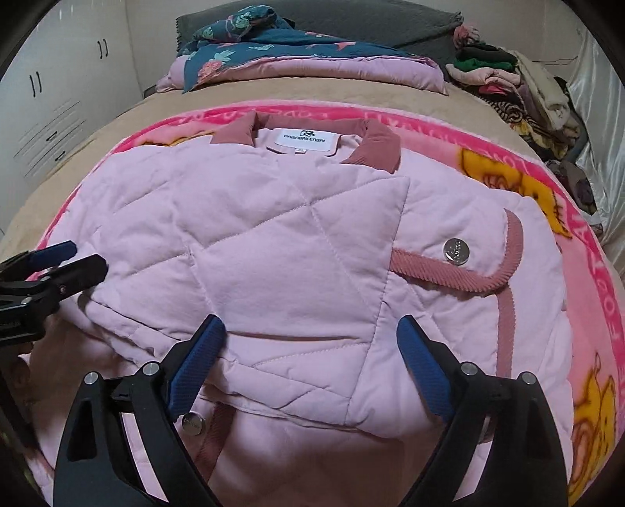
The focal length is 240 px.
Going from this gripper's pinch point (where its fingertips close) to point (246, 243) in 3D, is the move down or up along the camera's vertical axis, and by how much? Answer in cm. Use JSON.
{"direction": "up", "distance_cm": 4.3}

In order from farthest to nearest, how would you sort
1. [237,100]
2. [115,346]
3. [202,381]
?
[237,100] > [115,346] > [202,381]

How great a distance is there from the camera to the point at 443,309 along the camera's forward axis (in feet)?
0.339

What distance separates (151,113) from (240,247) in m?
0.995

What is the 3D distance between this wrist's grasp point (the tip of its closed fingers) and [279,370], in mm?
43

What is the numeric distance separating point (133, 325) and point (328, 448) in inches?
4.53

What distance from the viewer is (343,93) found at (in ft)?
1.918

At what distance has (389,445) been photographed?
0.276 ft

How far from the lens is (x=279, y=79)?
0.760 m

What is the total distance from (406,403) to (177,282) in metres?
0.120

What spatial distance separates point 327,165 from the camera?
0.131 meters

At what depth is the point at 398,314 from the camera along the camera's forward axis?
10.3 centimetres

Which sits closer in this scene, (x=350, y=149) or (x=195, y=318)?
(x=195, y=318)

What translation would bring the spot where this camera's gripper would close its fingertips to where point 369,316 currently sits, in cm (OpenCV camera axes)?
(2.5, -1.0, -2.8)

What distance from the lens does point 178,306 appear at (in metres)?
0.103

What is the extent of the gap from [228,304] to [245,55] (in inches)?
44.50

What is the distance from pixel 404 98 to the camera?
1.931 feet

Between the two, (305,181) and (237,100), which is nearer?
(305,181)

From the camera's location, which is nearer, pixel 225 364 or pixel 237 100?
pixel 225 364

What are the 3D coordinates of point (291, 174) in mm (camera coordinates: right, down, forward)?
(-10, -46, 127)

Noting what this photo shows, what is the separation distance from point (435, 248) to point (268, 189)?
0.091 meters

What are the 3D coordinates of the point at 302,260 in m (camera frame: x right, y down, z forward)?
(-0.004, 0.002, 0.107)

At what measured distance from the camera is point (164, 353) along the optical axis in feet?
0.308

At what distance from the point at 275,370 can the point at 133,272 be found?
97 mm

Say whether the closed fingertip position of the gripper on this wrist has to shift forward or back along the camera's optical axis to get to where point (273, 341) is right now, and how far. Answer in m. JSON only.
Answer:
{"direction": "back", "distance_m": 0.030}

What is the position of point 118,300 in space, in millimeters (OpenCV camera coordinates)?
(-106, 25, 99)

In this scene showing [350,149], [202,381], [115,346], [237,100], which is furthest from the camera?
[237,100]
